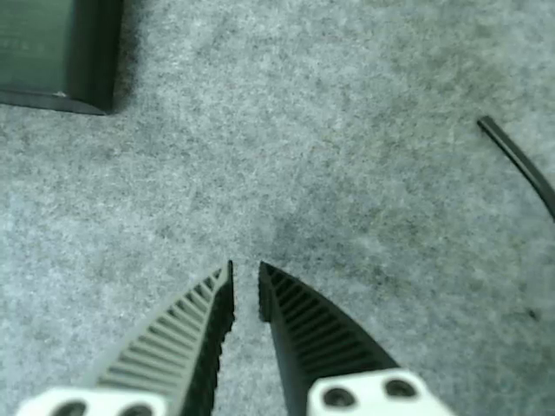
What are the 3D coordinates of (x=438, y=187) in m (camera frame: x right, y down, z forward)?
(0.060, -0.006, 0.141)

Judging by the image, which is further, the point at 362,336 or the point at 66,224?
the point at 66,224

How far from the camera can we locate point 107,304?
0.143 m

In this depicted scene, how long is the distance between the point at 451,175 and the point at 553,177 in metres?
0.037

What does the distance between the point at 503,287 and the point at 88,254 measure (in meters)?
0.149

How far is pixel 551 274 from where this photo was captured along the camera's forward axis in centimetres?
14.2

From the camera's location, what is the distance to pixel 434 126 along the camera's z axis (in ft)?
0.458

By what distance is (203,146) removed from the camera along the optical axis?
5.52 inches

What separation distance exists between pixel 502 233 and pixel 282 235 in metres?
0.079

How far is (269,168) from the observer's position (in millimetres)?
140

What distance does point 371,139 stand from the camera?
0.458ft

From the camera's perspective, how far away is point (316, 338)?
92 millimetres

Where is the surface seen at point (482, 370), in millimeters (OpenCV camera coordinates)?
(78, 60, 143)

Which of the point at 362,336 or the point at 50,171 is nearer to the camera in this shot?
the point at 362,336

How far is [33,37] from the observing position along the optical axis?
117mm

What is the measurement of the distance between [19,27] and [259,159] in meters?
0.083

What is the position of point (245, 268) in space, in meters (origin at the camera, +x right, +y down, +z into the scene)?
(-0.008, 0.023, 0.141)

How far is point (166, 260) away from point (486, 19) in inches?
5.55

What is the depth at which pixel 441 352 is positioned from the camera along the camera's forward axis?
143 millimetres

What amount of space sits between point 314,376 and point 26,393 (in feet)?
0.399
